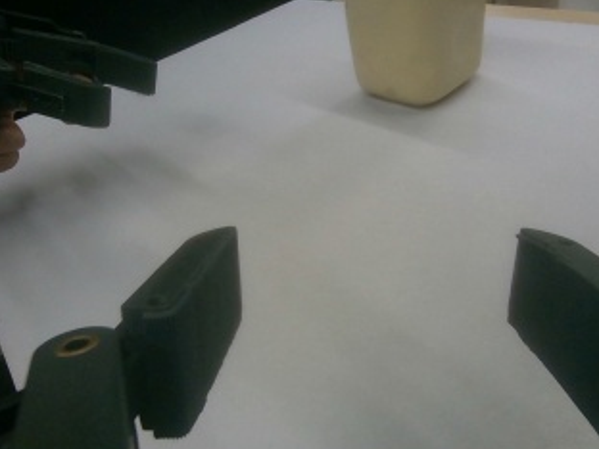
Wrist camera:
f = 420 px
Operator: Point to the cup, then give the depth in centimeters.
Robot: (x=415, y=45), 28 centimeters
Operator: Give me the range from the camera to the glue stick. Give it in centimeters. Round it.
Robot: Glue stick not visible.
